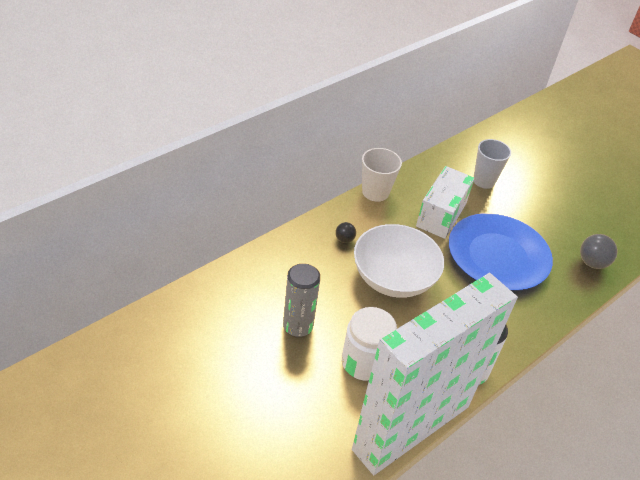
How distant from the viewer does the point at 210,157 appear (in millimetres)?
1486

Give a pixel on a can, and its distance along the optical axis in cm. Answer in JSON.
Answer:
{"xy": [301, 299], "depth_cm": 118.1}

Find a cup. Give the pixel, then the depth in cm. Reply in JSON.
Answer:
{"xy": [490, 162], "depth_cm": 150.7}

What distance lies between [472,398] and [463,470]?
0.739 meters

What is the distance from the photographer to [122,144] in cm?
259.6

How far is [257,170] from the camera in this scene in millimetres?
1613

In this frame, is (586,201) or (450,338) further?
(586,201)

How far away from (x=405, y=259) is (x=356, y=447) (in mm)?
411

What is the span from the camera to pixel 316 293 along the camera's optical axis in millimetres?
1188

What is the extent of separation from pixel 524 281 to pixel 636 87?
815 millimetres

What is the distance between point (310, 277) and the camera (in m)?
1.174

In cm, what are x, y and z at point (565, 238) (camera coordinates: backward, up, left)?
(-148.5, 0.3, -48.9)

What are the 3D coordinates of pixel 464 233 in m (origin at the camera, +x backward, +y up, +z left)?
(-1.451, 0.013, -0.281)

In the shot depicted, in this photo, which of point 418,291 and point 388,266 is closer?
point 418,291

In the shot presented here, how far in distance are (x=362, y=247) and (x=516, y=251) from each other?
311mm

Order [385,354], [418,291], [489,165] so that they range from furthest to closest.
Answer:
1. [489,165]
2. [418,291]
3. [385,354]

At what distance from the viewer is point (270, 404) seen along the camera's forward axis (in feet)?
3.815

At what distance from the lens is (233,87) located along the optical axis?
2889mm

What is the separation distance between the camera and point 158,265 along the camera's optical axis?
1.587 m
